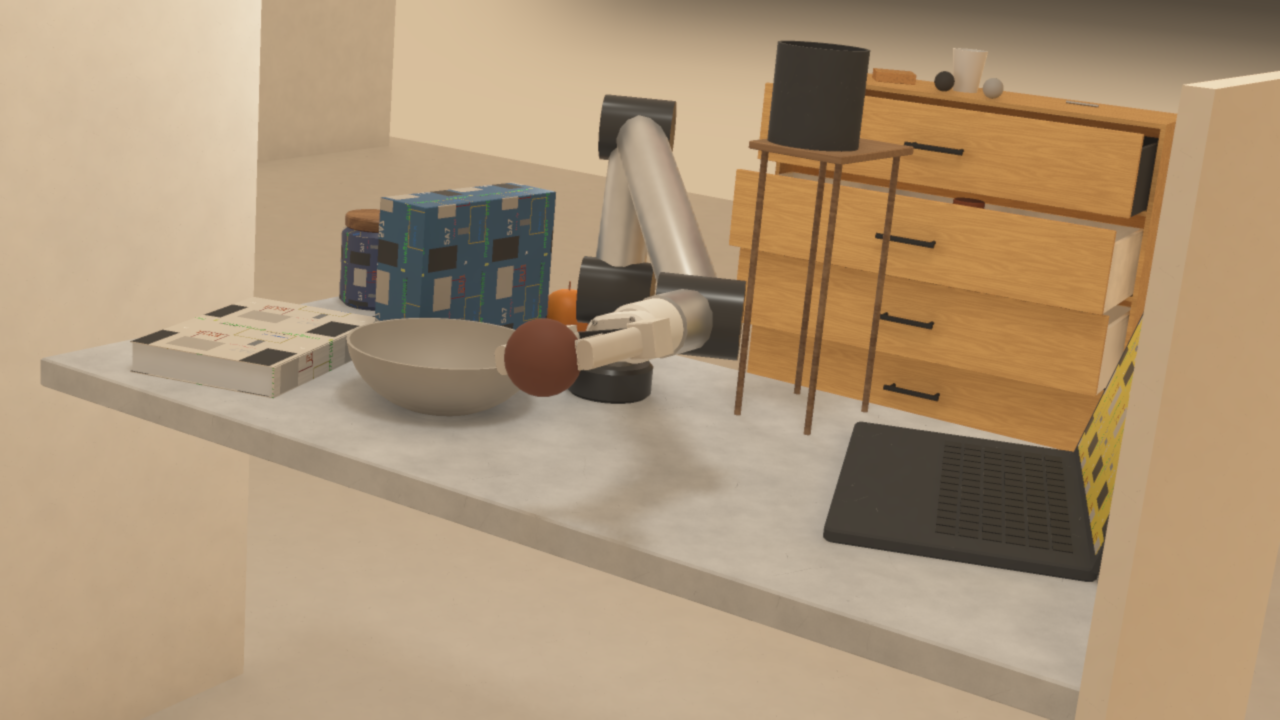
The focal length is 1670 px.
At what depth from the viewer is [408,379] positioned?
1.54 metres

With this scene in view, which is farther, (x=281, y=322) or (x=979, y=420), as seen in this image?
(x=979, y=420)

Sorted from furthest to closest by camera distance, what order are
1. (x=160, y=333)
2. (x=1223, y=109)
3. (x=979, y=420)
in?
1. (x=979, y=420)
2. (x=160, y=333)
3. (x=1223, y=109)

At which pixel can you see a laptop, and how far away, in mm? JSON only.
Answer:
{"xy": [986, 492], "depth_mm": 1479}

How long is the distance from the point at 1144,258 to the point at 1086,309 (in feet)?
0.77

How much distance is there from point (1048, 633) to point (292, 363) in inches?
30.95

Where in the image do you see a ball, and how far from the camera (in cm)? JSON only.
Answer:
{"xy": [542, 357], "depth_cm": 117.5}

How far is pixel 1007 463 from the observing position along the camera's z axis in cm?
156.7

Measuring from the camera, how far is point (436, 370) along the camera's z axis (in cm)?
153.3

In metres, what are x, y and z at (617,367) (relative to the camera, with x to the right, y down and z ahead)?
(-0.023, 0.008, 1.692)

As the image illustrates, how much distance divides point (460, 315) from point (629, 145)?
0.877 ft

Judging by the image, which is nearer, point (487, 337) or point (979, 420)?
point (487, 337)

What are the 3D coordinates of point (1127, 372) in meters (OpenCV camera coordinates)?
(0.447, 0.011, 1.528)

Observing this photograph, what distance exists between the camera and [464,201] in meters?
1.74

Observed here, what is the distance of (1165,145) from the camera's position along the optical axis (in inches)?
120.15

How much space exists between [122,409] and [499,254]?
1.396ft

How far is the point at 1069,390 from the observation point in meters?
3.04

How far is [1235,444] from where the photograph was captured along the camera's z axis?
1.30 meters

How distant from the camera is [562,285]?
503.0 cm
